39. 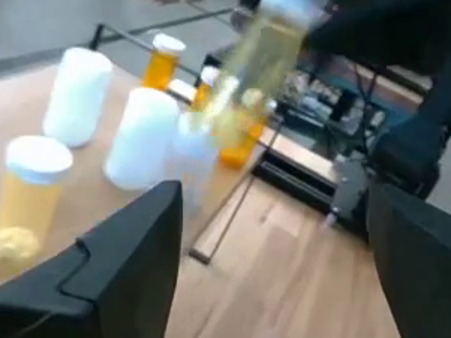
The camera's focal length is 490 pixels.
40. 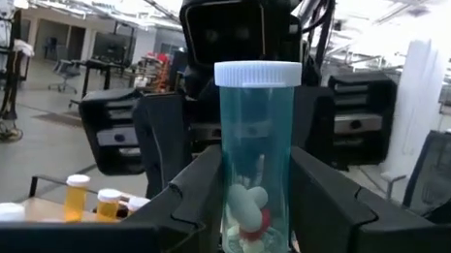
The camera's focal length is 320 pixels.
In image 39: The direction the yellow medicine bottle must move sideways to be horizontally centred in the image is right.
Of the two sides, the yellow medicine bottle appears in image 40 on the left.
